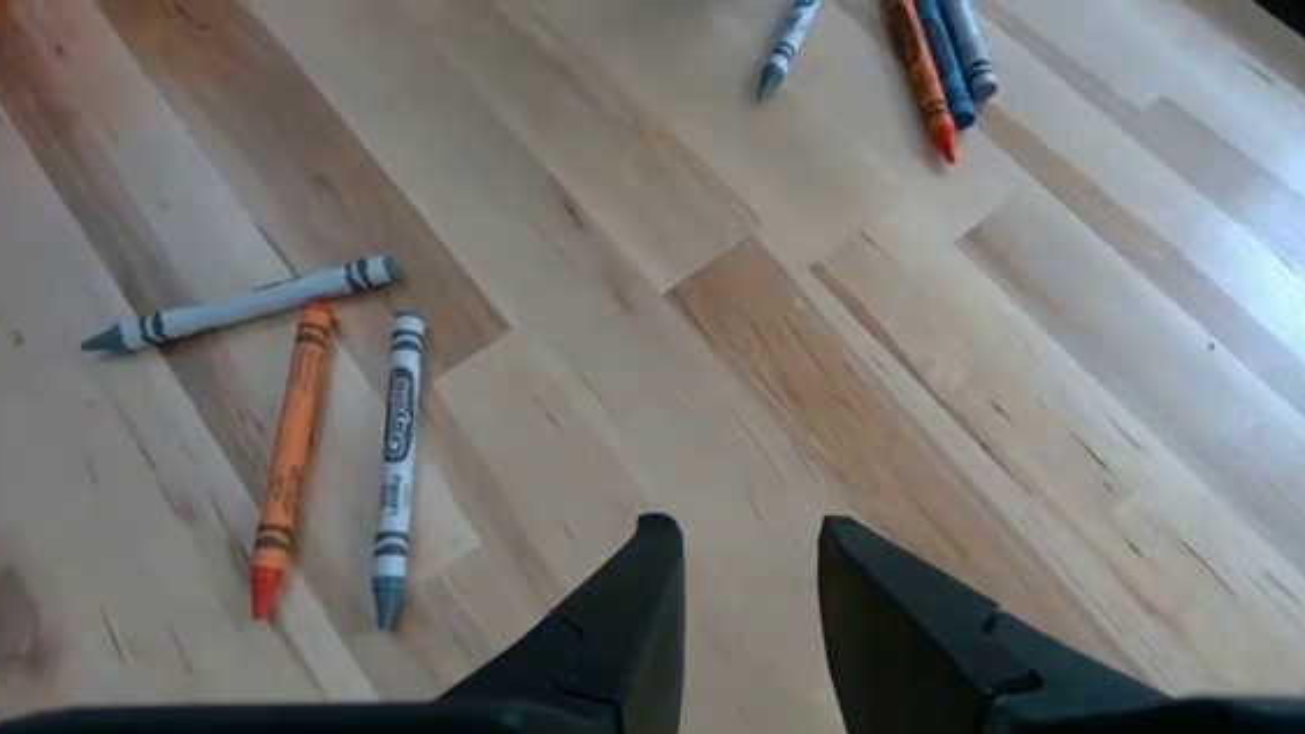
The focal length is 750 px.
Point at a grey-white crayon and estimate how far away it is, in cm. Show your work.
Location: (156, 328)
Edge pixels: (82, 348), (395, 267)
Span in pixels = sqrt((395 - 82)**2 + (348 - 267)**2) = 323 px
Real span ~ 9.4 cm
Depth = focal length * real span / span in pixels = 750 * 9.4 / 323 = 21.8 cm
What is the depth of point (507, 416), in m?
0.223
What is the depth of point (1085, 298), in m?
0.248
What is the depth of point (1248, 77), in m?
0.287
